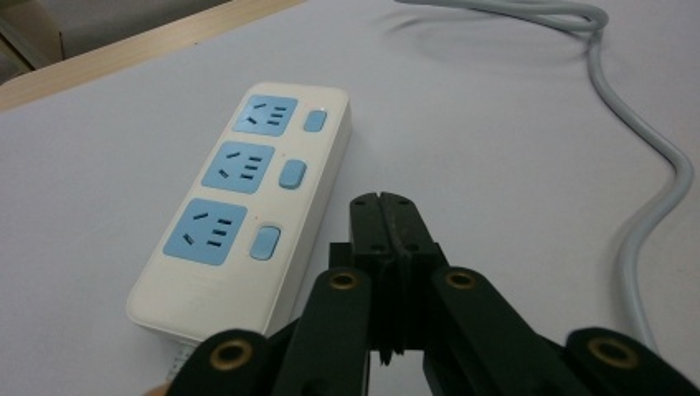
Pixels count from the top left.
Prompt: Depth to the power strip at pixel x=243, y=215, please. Give it in m.
Response: 0.184 metres

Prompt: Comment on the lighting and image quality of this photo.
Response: The lighting is soft and somewhat dim, and the image is a little grainy but clear enough to make out the main objects.

Prompt: Which one is more in the foreground, the point at x=395, y=344 or the point at x=195, y=226?
Response: the point at x=395, y=344

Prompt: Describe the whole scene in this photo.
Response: A white power strip with three light blue outlets and matching switches lies on a pale grey tabletop. A black gripper reaches in from the bottom of the view, and a grey cable curves along the right side. A light wood edge borders the table at the upper left.

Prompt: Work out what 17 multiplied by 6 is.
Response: 17 multiplied by 6 is 102.

Prompt: Estimate depth: the point at x=596, y=15. Give it in m.
Response: 0.290 metres

Prompt: How far is the point at x=684, y=190 from me, looking through this camera (m)?
Response: 0.202 metres

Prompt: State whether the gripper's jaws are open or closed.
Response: Closed, or very nearly so.

